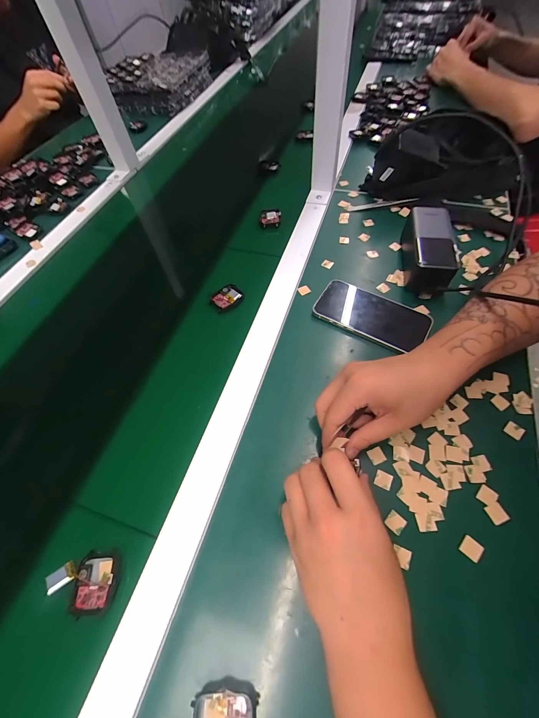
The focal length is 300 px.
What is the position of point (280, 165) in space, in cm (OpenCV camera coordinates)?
(2.3, -41.4, 63.8)

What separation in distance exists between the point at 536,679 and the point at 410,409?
0.21 metres

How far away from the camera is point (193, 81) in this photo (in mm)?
893

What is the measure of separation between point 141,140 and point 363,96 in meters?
0.60

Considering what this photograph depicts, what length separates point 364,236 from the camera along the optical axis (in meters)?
0.49

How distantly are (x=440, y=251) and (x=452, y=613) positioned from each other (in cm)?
40.9

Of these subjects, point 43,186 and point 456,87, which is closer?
point 43,186

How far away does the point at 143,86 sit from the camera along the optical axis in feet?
2.78

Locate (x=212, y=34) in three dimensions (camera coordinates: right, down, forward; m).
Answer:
(-0.201, -1.148, 1.052)

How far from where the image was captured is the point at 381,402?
26.5 cm

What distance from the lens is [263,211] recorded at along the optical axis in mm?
542

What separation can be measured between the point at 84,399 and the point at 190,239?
24.35 inches

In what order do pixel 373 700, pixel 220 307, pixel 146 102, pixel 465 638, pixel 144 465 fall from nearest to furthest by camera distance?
1. pixel 373 700
2. pixel 465 638
3. pixel 220 307
4. pixel 144 465
5. pixel 146 102

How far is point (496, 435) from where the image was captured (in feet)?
1.04

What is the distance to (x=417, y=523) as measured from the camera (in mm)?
276

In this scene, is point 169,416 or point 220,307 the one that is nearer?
point 220,307

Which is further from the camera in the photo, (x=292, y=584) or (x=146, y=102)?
(x=146, y=102)

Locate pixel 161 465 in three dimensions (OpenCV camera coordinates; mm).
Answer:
(-183, 180, 504)

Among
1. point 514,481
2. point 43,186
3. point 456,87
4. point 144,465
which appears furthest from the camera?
point 456,87

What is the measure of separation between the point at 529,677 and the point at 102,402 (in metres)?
1.09

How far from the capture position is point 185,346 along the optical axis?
52.9cm

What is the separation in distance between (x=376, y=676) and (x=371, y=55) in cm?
151.4

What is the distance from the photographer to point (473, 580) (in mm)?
253
